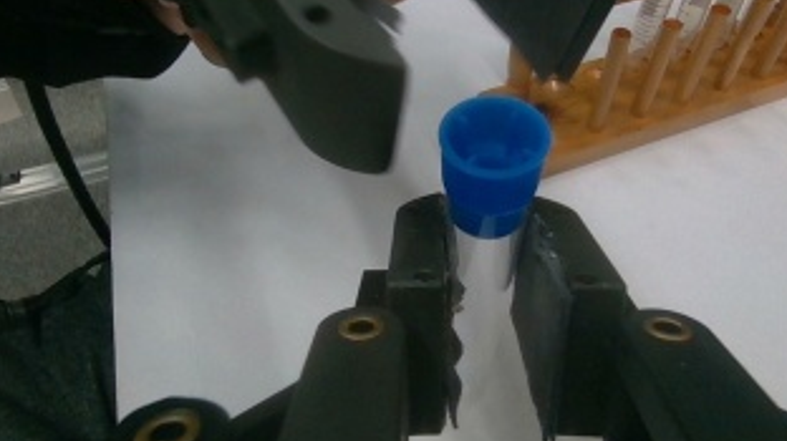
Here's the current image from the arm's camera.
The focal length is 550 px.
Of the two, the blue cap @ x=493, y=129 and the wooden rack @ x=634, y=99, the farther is the wooden rack.
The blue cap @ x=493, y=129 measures 1.3 cm across.
